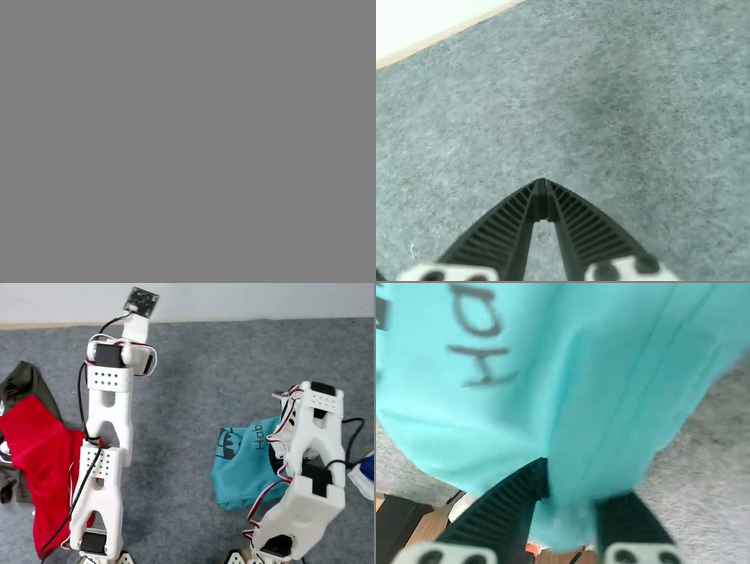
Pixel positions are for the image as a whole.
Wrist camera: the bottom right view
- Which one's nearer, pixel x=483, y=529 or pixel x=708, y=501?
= pixel x=483, y=529
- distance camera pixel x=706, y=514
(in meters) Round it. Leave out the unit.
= 0.19
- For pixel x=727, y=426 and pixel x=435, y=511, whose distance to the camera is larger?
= pixel x=435, y=511
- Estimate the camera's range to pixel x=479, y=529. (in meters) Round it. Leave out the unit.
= 0.09
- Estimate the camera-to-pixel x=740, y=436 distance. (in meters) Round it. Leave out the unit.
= 0.13
